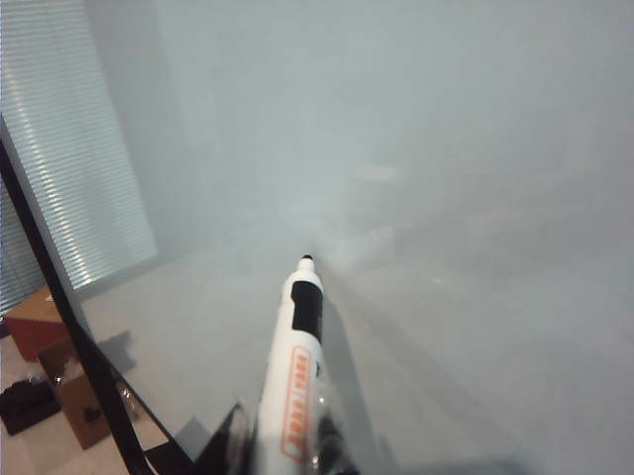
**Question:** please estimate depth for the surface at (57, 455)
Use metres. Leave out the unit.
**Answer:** 1.448

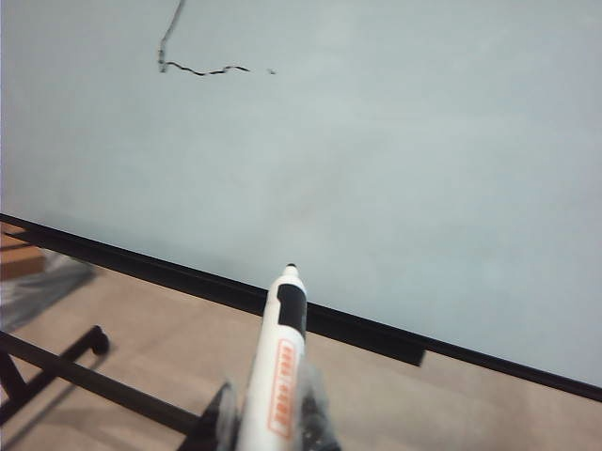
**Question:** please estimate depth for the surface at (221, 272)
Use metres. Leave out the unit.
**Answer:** 0.508

